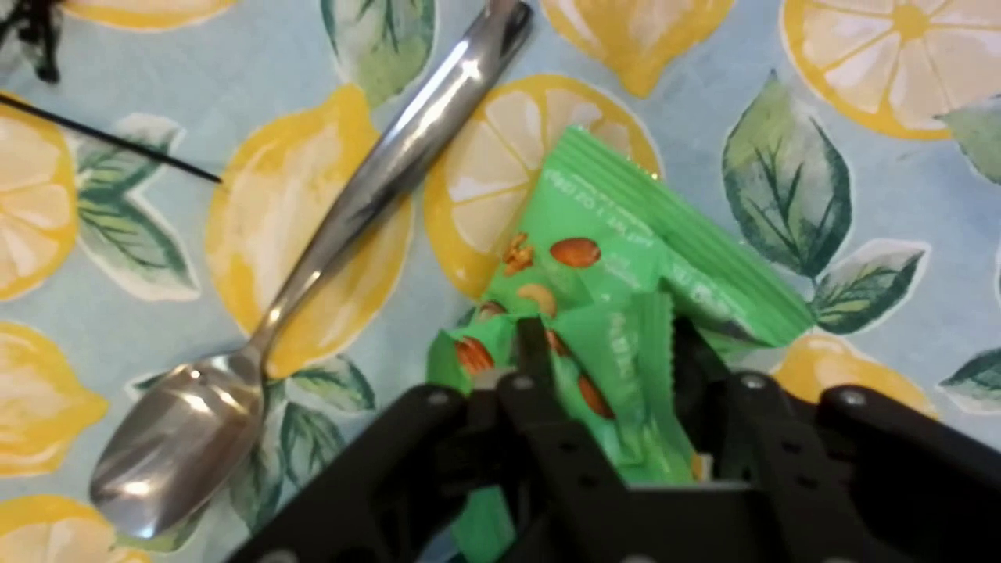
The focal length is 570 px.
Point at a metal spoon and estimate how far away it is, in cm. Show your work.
Position in the image: (328, 250)
Edges: (111, 522), (510, 61)
Apparent size = √((510 - 111)² + (522 - 61)²) = 610 px
Physical size ≈ 18.2 cm
Distance = focal length · physical size / apparent size = 570 · 18.2 / 610 = 17.0 cm
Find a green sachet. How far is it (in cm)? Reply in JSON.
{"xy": [618, 375], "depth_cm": 14.8}
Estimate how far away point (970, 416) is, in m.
0.184
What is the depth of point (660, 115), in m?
0.177
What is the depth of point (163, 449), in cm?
17.1
